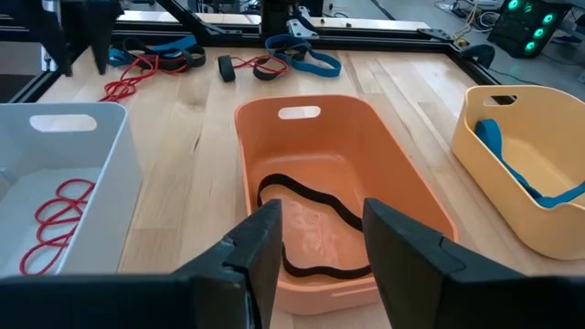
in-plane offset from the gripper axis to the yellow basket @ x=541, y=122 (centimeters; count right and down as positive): 31, 3
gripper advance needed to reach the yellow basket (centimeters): 28
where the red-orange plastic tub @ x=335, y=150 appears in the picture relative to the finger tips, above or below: above
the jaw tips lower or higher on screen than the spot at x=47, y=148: lower
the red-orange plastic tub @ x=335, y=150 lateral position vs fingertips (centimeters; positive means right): 4
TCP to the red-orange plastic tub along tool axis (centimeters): 24
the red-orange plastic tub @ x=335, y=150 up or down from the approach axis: down
